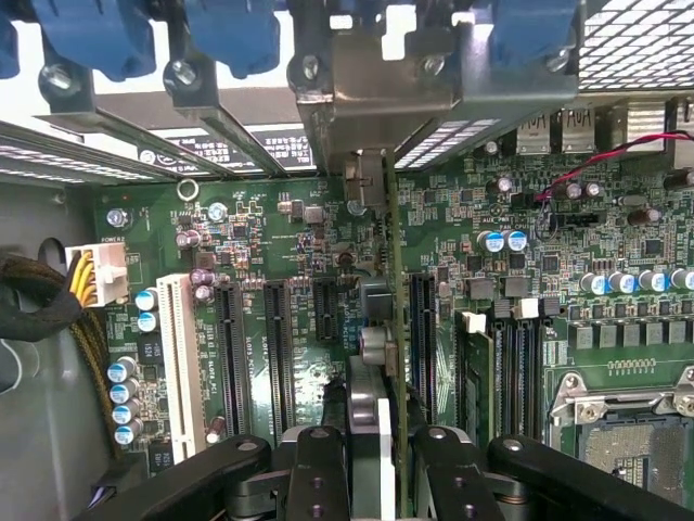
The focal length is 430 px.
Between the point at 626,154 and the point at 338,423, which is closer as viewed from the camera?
the point at 338,423

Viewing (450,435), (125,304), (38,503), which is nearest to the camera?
(450,435)

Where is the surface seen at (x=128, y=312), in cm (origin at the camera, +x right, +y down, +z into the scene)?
(-9.3, 2.0, 18.1)

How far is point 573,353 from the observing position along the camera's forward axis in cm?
18.8

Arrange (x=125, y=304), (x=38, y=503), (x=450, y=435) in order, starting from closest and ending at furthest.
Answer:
1. (x=450, y=435)
2. (x=38, y=503)
3. (x=125, y=304)

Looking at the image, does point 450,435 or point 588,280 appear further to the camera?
point 588,280

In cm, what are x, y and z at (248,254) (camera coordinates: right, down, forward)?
(-4.1, -0.5, 18.0)

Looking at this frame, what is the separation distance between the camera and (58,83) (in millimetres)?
68

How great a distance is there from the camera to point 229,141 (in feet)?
0.35

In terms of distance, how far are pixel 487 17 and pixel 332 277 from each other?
126 mm

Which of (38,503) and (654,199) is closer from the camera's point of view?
(38,503)

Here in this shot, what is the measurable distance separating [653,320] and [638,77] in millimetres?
110

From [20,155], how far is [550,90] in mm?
118

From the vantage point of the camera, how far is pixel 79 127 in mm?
82

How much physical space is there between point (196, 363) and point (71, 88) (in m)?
0.13

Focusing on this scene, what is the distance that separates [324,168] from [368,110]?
9.3 cm

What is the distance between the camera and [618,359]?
0.19 metres

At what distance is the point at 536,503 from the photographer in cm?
9.1

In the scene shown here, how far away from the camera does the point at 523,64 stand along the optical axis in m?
0.07

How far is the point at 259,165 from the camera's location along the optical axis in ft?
0.52

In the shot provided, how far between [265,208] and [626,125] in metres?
0.14

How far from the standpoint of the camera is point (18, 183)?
0.466ft

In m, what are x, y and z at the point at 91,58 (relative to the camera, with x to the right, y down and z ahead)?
(-0.036, -0.030, 0.060)
